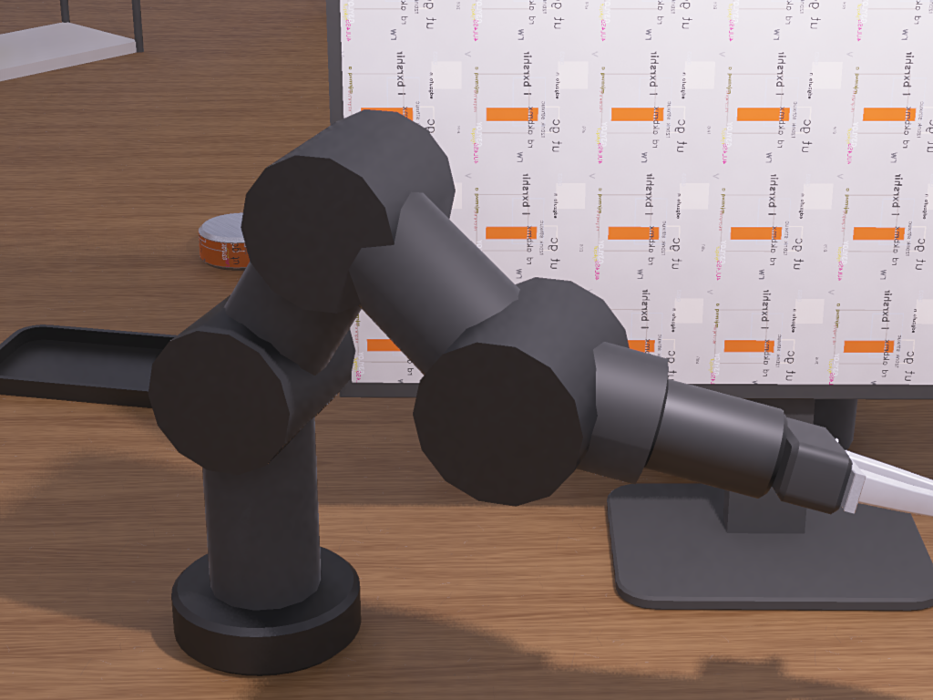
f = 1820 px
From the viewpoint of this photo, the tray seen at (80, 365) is 1.6 meters away.
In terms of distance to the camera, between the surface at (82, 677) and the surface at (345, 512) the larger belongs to the surface at (345, 512).
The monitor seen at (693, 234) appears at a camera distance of 1.2 meters.
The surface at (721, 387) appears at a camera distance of 1.2 meters.
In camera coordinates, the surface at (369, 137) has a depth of 1.0 meters.
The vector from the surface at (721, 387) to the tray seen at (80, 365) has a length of 0.6 meters.
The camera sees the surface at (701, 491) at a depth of 1.4 meters.
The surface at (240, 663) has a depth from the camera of 1.1 meters.
